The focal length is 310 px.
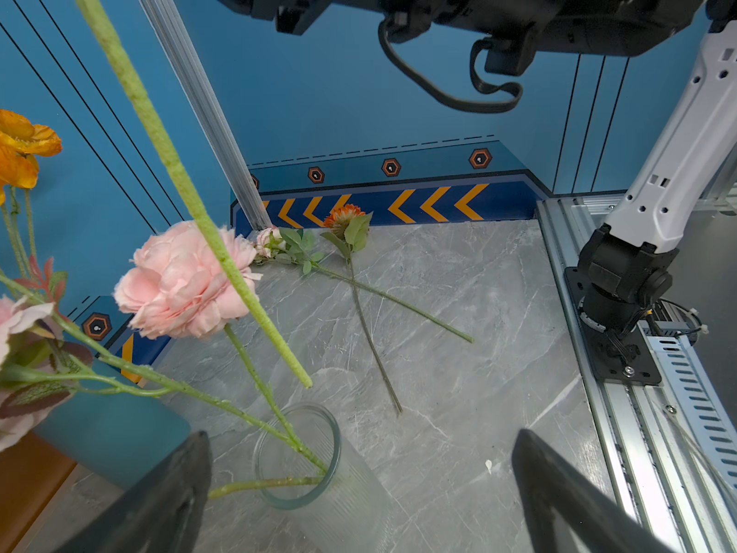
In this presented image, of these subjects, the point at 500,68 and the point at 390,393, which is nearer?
the point at 500,68

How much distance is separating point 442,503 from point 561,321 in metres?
0.304

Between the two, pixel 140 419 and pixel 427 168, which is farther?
pixel 427 168

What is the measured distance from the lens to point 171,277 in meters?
0.161

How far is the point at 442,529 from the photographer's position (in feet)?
1.117

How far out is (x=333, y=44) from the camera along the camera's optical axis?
59.2cm

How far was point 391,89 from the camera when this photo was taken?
2.041 feet

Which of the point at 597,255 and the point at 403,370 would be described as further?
the point at 403,370

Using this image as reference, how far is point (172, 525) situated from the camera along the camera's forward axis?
78mm

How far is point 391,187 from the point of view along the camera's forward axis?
76.4 cm

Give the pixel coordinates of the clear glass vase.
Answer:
(295, 459)

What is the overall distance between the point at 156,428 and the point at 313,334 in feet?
0.829

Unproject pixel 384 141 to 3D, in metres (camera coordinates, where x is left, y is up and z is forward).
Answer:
(-0.035, 0.284, 0.694)

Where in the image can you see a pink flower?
[269,240]

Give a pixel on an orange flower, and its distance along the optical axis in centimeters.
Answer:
(343, 218), 70.3 centimeters

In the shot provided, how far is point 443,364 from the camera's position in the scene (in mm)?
472

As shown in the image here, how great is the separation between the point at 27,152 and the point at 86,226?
10.46 inches

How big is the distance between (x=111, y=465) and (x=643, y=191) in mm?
677

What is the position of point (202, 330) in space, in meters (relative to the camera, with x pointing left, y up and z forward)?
(0.096, -0.029, 0.178)

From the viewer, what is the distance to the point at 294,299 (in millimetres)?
633
